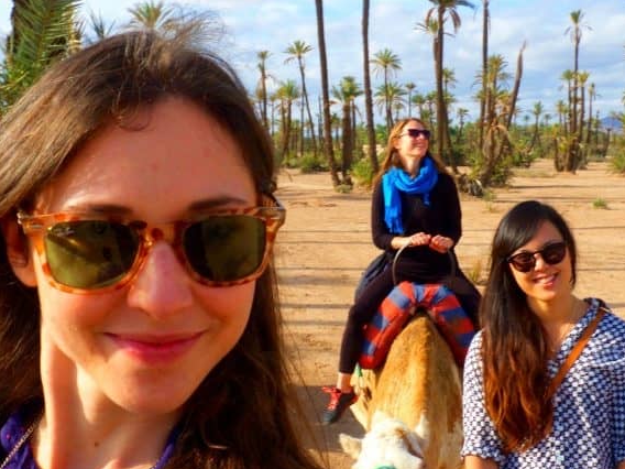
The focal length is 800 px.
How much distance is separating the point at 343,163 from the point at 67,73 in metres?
31.7

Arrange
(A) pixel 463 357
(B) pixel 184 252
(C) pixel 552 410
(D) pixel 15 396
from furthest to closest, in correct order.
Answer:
(A) pixel 463 357 → (C) pixel 552 410 → (D) pixel 15 396 → (B) pixel 184 252

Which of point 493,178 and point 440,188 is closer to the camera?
point 440,188

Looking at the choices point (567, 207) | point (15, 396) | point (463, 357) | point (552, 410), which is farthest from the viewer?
point (567, 207)

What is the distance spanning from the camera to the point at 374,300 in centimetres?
493

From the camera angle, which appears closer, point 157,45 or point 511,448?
point 157,45

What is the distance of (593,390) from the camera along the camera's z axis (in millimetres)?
2861

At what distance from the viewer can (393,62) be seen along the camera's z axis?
2474 inches

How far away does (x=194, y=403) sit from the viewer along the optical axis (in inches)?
53.6

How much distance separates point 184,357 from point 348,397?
174 inches

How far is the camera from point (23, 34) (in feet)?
19.8

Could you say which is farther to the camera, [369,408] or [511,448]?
[369,408]

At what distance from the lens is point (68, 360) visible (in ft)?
4.77

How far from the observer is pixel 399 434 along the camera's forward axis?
2820 millimetres

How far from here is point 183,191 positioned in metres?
1.21

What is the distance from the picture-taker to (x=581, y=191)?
30.1 m

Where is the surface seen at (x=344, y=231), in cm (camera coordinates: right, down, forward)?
(72, -6, 1780)

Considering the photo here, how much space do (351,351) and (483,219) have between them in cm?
1555

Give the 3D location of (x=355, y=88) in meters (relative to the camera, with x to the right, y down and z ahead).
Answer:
(2.73, -9.19, 50.40)

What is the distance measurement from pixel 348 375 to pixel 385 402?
1158 millimetres

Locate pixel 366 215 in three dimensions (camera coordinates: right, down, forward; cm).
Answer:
(143, -51, 2111)

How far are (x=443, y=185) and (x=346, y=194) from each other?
2361cm

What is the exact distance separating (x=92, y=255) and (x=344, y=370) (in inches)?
160
